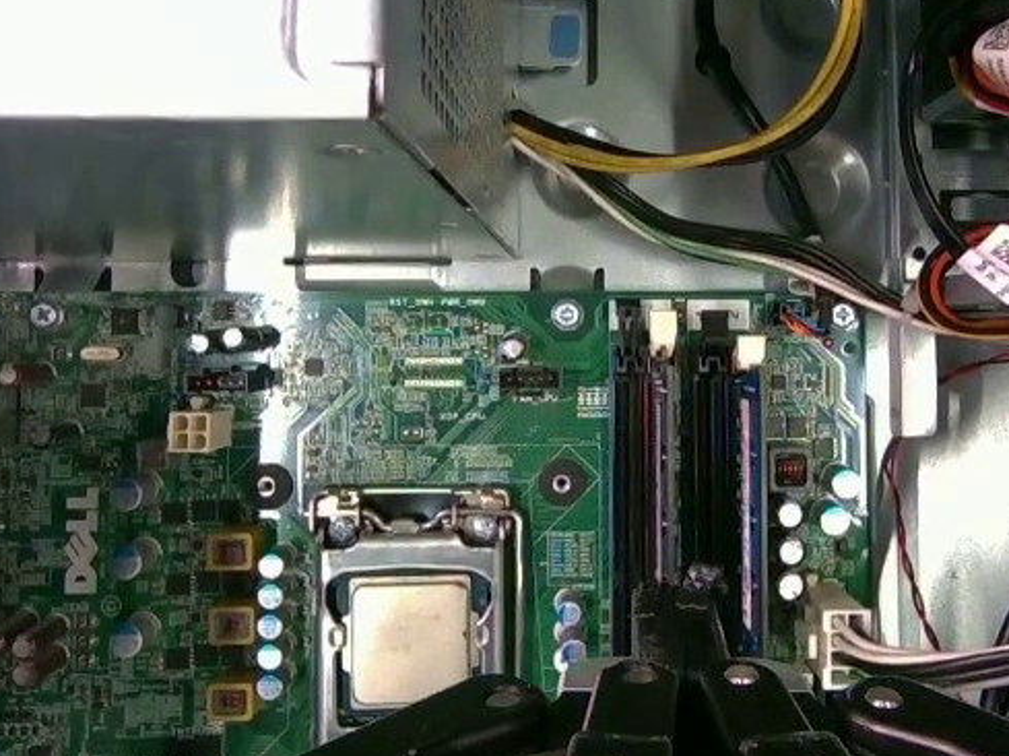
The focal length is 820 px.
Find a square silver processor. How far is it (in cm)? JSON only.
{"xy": [409, 626], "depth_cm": 20.3}
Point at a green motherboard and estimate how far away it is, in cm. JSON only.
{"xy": [225, 492], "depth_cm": 20.8}
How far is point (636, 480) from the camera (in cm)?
20.9
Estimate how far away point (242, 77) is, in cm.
7.2
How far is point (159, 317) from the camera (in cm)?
20.8
